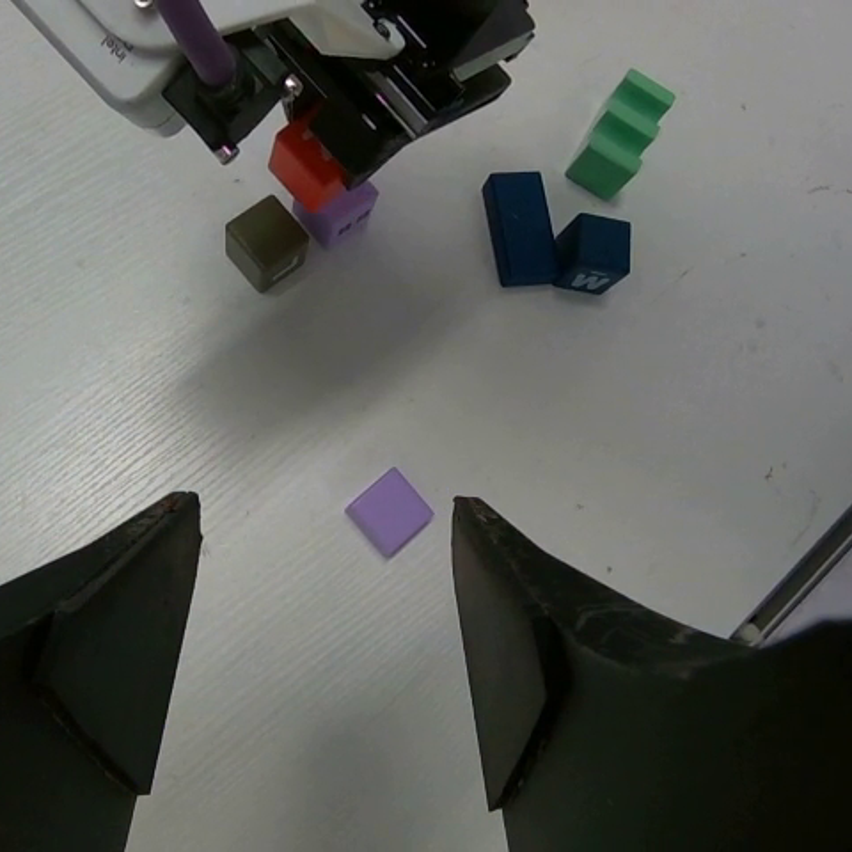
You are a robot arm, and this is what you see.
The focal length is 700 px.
Prompt: To bring the blue block near (524, 247) to the grey cube near (267, 244), is the motion to the right or to the left in the image?
Options: left | right
Response: left

Prompt: Looking at this image, is the lilac block near (389, 513) narrow enough for a gripper whose fingers open to 2 cm?
Options: Yes | No
Response: No

Prompt: Which way, up or down in the image, would the grey cube near (267, 244) have to slide to end up at the lilac block near (389, 513)?
Options: up | down
Response: down

